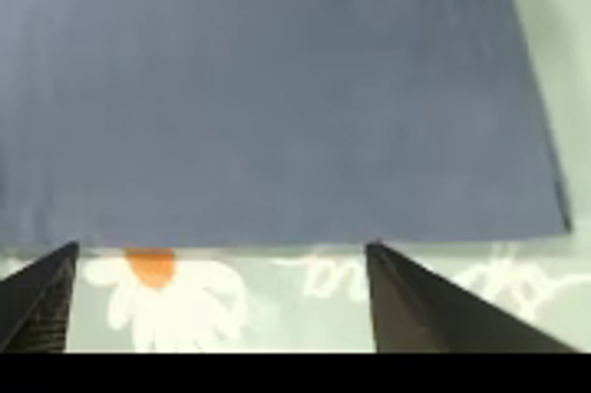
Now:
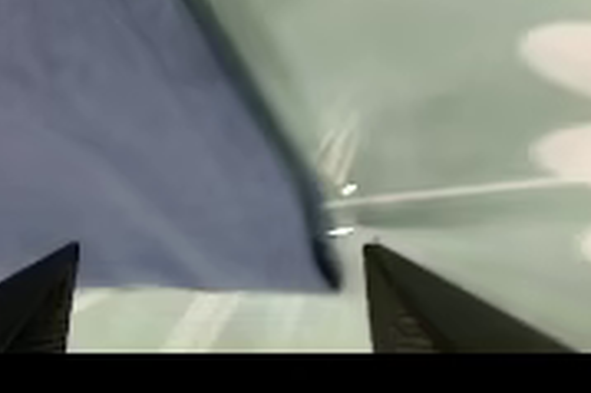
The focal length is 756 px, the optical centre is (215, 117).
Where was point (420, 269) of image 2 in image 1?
on the gripper
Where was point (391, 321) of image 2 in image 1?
on the gripper
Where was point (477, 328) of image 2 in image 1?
on the gripper
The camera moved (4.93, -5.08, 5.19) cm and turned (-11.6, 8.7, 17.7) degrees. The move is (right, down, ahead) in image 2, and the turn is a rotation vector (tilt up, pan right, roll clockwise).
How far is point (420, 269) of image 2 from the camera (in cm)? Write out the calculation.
Match in image 1: it moves with the camera, so can't triangulate
Depth ≈ 17.5 cm
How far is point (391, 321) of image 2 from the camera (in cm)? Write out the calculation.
Match in image 1: it moves with the camera, so can't triangulate
Depth ≈ 17.5 cm
